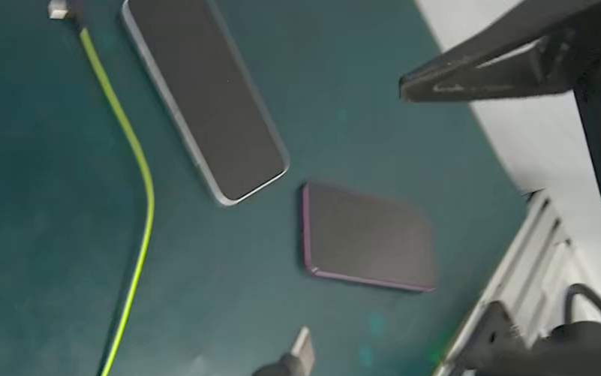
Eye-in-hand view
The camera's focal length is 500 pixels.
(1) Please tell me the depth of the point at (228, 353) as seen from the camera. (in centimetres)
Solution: 31.8 cm from the camera.
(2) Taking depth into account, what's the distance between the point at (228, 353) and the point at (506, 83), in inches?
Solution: They're about 8.7 in apart.
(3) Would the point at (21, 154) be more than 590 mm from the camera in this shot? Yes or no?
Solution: No.
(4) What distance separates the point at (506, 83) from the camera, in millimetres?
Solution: Somewhere near 201 mm.
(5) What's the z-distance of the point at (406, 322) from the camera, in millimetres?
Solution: Roughly 431 mm from the viewpoint.
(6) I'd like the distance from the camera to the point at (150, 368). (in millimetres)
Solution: The camera is 285 mm from the point at (150, 368).
